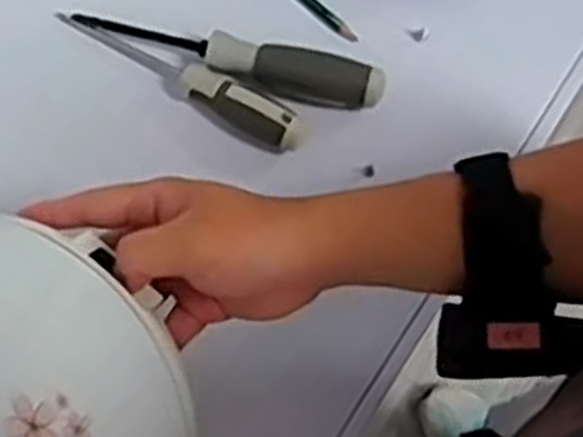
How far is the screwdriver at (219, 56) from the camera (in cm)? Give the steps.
Opposite edges: (70, 22), (385, 81)
Real size across the view ≈ 21.2 cm
Size in the image = sqrt((385 - 70)^2 + (81 - 22)^2) = 320 px
Focal length ≈ 990 px
Depth = focal length * real size / size in the image = 990 * 21.2 / 320 = 65.6 cm
